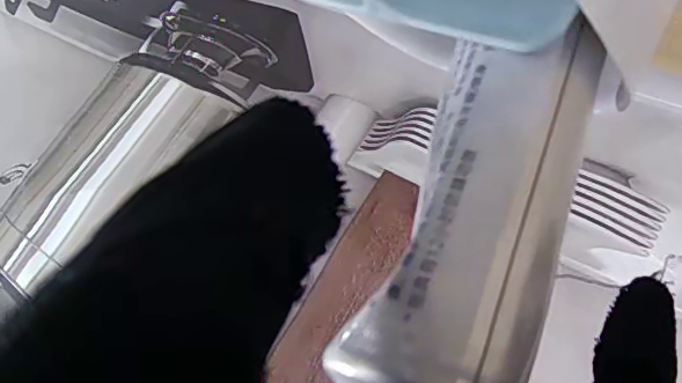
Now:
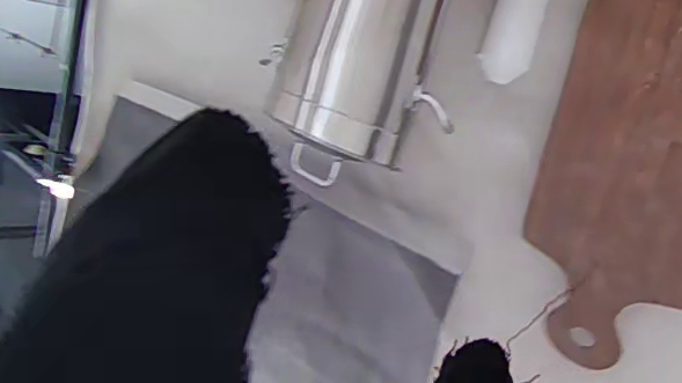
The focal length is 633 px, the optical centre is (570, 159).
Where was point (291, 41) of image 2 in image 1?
[39, 166]
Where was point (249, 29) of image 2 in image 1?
[2, 139]
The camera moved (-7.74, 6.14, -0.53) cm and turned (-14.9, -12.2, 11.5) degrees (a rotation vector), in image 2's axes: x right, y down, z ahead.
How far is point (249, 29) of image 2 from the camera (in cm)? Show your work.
In image 1: (2, 139)
Lens distortion: too large to triangulate
Depth: about 81.9 cm
